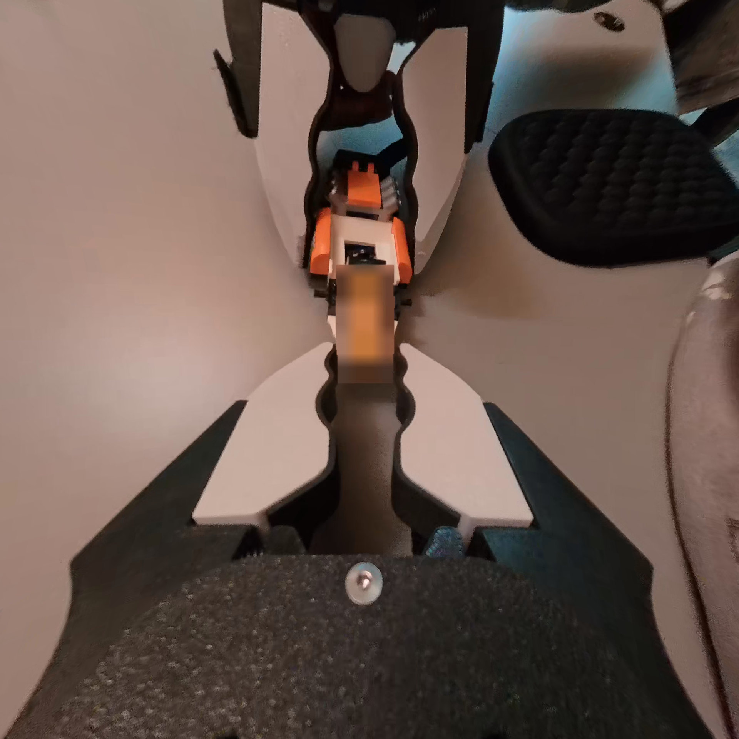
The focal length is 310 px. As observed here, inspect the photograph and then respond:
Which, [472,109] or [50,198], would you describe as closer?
[472,109]

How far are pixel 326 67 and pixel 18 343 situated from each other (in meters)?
0.177

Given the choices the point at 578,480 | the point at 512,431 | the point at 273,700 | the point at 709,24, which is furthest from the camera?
the point at 709,24

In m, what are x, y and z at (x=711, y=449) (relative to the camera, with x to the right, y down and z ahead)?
(0.174, 0.041, 0.158)

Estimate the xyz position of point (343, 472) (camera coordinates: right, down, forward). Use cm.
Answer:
(-1.2, 4.7, 14.1)

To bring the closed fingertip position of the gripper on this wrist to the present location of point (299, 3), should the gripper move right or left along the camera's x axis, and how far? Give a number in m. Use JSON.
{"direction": "left", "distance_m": 0.025}

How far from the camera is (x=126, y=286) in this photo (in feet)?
0.513

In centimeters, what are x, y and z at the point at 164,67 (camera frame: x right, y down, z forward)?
(-14.2, -20.8, 21.4)

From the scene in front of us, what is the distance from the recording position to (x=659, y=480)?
0.161m

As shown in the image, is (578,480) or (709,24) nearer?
(578,480)

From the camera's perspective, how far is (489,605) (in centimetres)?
4.7

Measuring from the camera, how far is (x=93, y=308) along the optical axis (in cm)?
15.0

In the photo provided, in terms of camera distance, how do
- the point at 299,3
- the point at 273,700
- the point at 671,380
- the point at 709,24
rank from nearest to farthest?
the point at 273,700 < the point at 299,3 < the point at 671,380 < the point at 709,24

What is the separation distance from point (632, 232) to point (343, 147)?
0.194 metres

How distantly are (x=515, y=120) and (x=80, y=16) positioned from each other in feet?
1.038

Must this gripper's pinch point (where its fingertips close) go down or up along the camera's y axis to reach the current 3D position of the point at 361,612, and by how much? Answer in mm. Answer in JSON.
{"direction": "down", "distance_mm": 45}

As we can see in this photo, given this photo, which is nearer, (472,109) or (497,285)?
(472,109)

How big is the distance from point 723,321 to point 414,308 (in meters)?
0.189

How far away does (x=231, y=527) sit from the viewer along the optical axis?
61 millimetres

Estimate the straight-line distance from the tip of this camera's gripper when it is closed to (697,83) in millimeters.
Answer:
878

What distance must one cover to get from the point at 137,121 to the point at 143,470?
213 millimetres

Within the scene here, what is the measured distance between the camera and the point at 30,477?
0.123 m

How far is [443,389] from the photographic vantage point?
0.099m

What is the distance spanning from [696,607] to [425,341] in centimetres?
17.5

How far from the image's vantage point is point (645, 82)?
294 mm

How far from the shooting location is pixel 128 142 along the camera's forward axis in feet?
0.614

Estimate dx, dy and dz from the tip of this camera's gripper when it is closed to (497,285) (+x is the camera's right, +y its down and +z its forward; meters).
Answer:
(0.080, -0.042, 0.046)
